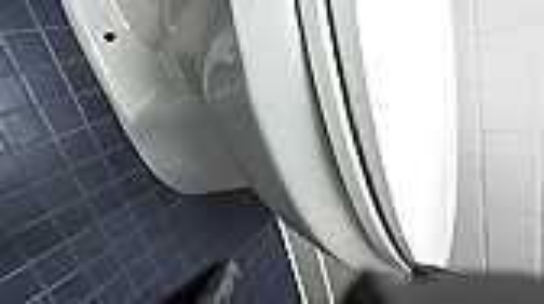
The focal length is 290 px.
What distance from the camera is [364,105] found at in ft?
0.642

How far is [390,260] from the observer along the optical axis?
0.965 feet

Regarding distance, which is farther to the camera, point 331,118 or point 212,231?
point 212,231

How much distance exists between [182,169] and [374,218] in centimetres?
36.7

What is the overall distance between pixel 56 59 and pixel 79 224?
0.267 metres

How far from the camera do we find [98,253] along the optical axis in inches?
19.61

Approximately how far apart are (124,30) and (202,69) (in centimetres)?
27.3

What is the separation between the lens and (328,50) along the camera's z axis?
191mm

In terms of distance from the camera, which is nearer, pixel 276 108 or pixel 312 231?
pixel 276 108

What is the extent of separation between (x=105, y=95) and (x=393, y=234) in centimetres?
49.9

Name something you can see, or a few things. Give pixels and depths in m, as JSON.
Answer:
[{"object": "blue-tiled floor", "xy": [66, 202], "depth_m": 0.465}]

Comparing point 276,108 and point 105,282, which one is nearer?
point 276,108

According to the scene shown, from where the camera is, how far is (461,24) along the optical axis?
18.16 inches

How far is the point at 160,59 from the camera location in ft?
1.790

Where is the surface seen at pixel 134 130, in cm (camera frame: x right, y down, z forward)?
(-23.6, -5.2, 51.2)

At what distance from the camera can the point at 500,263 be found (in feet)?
1.851

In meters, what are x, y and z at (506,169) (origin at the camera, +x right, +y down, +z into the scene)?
(0.412, 0.017, 0.500)

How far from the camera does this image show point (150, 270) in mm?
565
